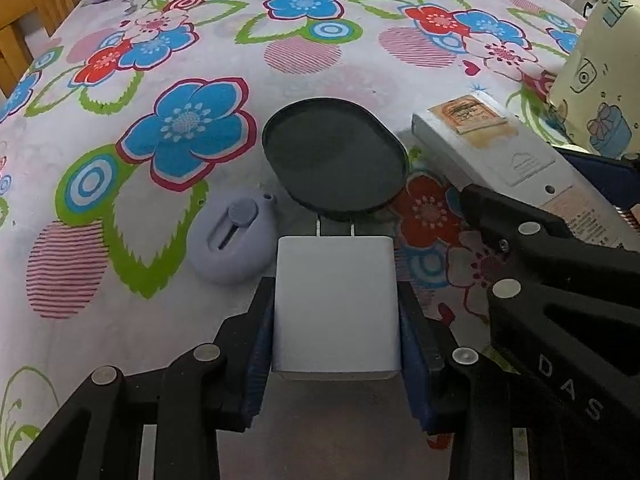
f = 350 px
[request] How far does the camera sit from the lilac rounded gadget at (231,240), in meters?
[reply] 0.133 m
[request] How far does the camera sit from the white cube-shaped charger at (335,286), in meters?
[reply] 0.105 m
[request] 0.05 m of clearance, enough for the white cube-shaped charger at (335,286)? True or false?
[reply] true
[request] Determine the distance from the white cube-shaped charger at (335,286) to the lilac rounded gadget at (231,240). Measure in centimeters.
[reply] 5.0 cm
